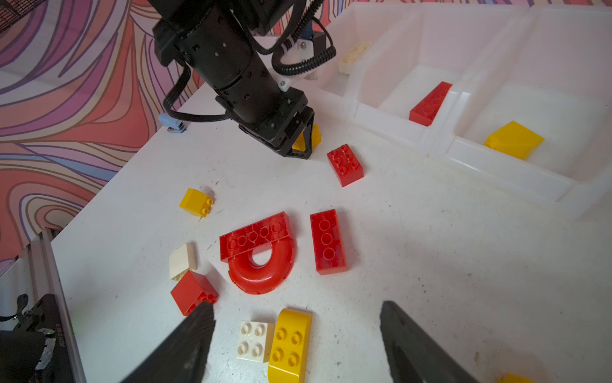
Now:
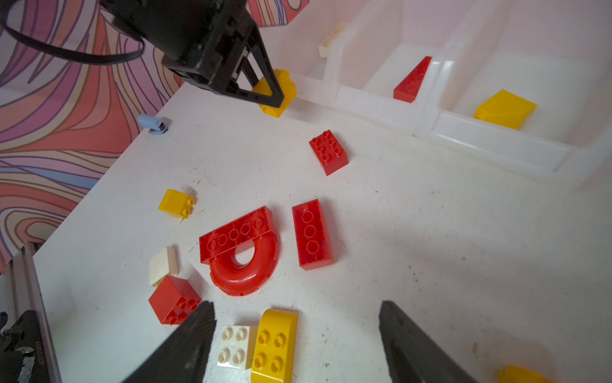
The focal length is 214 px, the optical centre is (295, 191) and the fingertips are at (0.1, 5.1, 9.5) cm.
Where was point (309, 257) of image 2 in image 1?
[325, 263]
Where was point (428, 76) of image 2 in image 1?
[446, 103]
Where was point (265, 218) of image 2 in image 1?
[283, 223]
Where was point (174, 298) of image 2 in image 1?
[196, 292]
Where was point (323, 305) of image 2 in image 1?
[336, 308]
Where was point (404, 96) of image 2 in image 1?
[420, 118]
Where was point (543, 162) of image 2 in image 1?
[547, 192]
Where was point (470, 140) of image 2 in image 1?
[481, 166]
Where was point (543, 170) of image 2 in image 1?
[546, 199]
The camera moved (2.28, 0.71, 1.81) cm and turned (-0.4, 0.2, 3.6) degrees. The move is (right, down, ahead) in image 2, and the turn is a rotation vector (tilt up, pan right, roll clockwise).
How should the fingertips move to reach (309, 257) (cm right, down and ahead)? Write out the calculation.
In image 1: (325, 263)
Lens distortion: small
Without the rotation = (325, 263) rotated by (0.4, -0.2, -3.6) degrees = (329, 259)
Parallax in x = 329 − 309 = 20 px
Pixels from centre = 329 − 295 = 34 px
Depth = (focal length × move right − pixels from centre × move ahead) ÷ parallax = (214 × 2.28 − 34 × 1.81) ÷ 20 = (487.92 − 61.54) ÷ 20 = 426.38 ÷ 20 = 21.3 cm
Right of the camera ≈ 1.4 cm
Down from the camera ≈ 6.1 cm
Offset = (right, down, depth) − fingertips = (1.4, 6.1, 21.3) − (0.1, 5.1, 9.5) = (1.3, 1.0, 11.8) cm
If I closed now, would that point be between the fingertips? no
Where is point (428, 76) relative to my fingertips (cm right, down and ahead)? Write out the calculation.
In image 1: (446, 103)
Lens distortion: small
Without the rotation = (446, 103) rotated by (0.4, -0.2, -3.6) degrees = (439, 92)
Parallax in y = 92 − 76 = 16 px
Pixels from centre = 92 − 191 = -99 px
Depth = (focal length × move down − pixels from centre × move ahead) ÷ parallax = (214 × 0.71 − (-99) × 1.81) ÷ 16 = (151.94 − (-179.19)) ÷ 16 = 331.13 ÷ 16 = 20.7 cm
Right of the camera ≈ 12.9 cm
Down from the camera ≈ -10.4 cm
Offset = (right, down, depth) − fingertips = (12.9, -10.4, 20.7) − (0.1, 5.1, 9.5) = (12.8, -15.5, 11.2) cm
If I closed now, would that point be between the fingertips? no
